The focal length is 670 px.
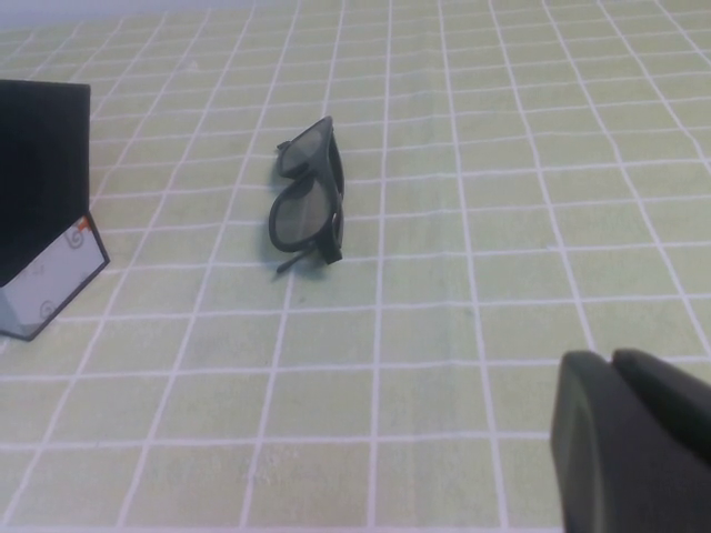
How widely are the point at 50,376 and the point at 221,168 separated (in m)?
0.193

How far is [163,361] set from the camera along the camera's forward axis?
0.330 metres

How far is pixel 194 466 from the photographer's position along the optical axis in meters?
0.282

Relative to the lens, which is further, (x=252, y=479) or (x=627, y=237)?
(x=627, y=237)

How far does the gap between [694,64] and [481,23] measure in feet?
0.628

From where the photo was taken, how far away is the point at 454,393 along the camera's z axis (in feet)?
0.978

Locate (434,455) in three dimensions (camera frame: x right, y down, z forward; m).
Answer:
(0.033, 0.071, 0.275)

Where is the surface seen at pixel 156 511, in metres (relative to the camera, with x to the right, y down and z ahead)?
(-0.078, 0.091, 0.268)

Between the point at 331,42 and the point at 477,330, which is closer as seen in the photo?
the point at 477,330

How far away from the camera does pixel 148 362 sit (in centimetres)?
33.0

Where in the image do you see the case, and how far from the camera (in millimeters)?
(44, 212), 360 millimeters

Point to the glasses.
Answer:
[307,200]

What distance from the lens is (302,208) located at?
1.263 feet

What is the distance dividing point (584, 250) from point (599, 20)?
0.332 m

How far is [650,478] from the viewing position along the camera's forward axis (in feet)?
0.243

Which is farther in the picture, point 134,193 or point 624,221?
point 134,193

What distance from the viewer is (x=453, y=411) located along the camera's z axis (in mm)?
291

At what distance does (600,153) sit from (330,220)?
0.616ft

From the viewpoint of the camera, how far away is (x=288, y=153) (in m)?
0.447
